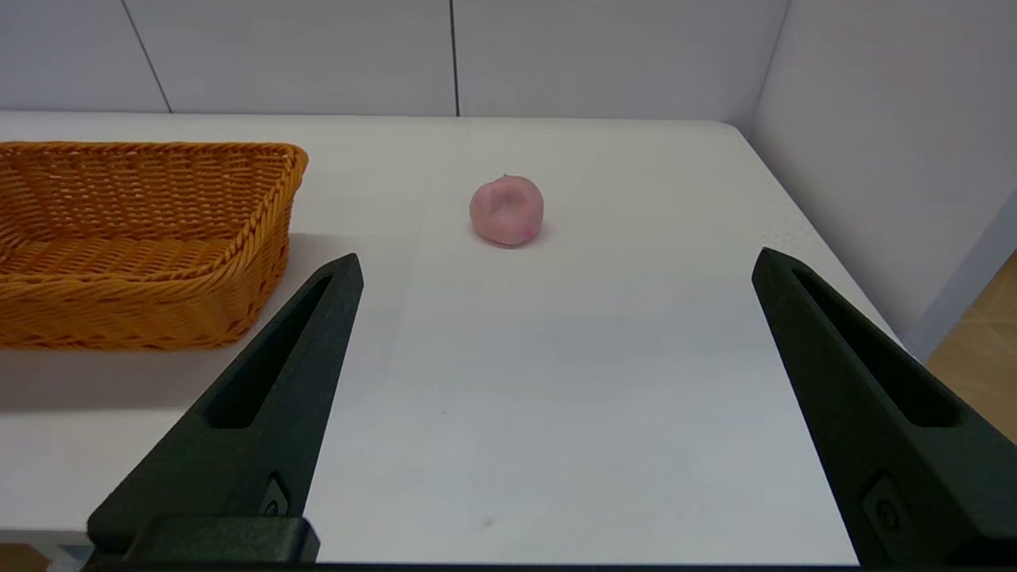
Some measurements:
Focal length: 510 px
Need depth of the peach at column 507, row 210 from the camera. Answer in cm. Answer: About 45.0cm.
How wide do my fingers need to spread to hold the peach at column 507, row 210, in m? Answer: About 0.068m.
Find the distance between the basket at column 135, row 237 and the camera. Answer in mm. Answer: About 457mm.
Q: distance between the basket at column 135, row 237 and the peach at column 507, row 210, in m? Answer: About 0.334m.
